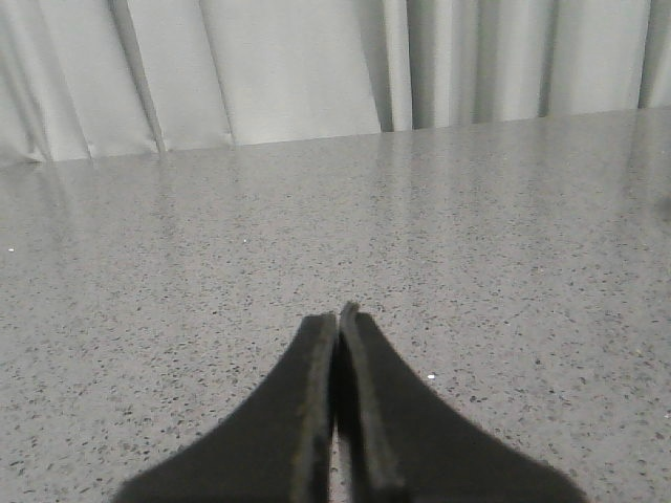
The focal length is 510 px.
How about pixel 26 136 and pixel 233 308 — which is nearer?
pixel 233 308

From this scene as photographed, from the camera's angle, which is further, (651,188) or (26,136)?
(26,136)

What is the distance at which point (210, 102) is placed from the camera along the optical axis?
64.9 cm

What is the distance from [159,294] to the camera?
12.79 inches

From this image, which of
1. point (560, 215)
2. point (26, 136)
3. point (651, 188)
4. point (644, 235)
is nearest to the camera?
point (644, 235)

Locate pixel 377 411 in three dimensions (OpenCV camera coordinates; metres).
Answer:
(0.006, 0.027, 0.076)

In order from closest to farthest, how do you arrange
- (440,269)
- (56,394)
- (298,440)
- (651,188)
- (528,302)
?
(298,440), (56,394), (528,302), (440,269), (651,188)

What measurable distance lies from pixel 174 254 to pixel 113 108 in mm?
348

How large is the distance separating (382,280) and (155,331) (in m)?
0.135

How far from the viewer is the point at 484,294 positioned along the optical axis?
0.295m

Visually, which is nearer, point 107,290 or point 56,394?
point 56,394

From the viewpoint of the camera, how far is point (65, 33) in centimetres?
60.0

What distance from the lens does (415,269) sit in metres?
0.328

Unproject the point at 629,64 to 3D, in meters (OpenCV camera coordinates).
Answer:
(0.385, -0.215, 0.681)

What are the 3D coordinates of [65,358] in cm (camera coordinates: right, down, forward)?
(-14.1, 6.8, 27.0)

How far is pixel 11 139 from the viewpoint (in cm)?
65.6

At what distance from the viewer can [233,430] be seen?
7.0 centimetres

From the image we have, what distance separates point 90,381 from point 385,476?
230 millimetres

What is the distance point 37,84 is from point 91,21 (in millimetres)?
109

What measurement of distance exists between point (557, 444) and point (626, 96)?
642 millimetres

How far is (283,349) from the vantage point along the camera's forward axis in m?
0.262

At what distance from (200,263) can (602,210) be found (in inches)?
11.92

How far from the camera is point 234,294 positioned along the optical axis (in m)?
0.316
